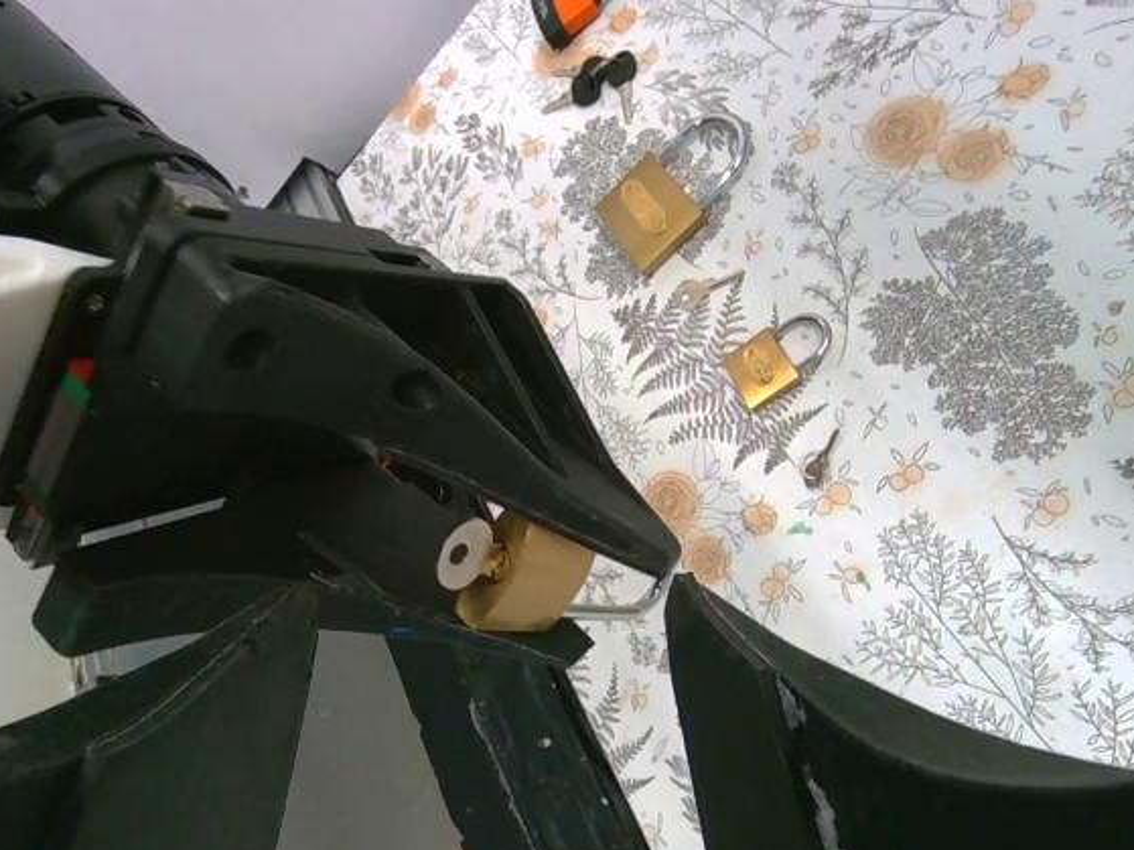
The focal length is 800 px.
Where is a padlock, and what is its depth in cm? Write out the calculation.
Location: (650, 211)
Opposite edges: (622, 242), (741, 123)
Apparent size = sqrt((741 - 622)^2 + (242 - 123)^2) = 168 px
Actual size ≈ 9.8 cm
Depth = focal length * actual size / apparent size = 800 * 9.8 / 168 = 46.7 cm
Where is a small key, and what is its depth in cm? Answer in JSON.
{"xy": [816, 467], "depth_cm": 42.2}
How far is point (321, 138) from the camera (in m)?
0.767
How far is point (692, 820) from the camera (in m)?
0.435
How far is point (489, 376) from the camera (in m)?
0.178
